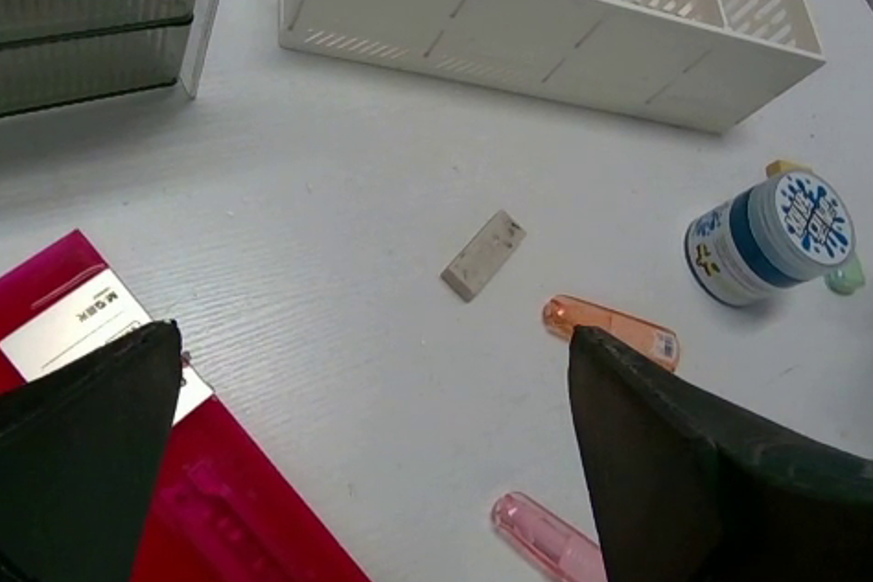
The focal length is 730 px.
L/R offset to the pink capsule at pixel x=549, y=547 (millimeters; positive means right) ... 78
